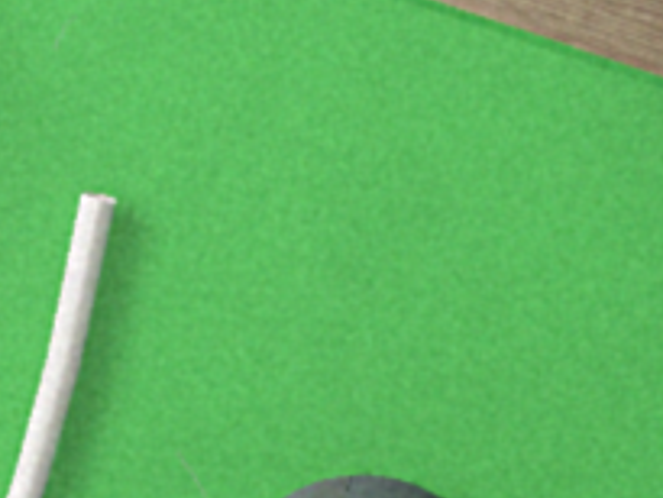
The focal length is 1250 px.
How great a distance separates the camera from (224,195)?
0.745 feet

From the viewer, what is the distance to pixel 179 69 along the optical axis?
0.738ft

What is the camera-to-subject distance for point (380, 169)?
0.223 meters

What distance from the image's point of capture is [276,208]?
8.91 inches

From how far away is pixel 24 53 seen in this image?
22.8 centimetres

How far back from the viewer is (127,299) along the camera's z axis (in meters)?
0.232
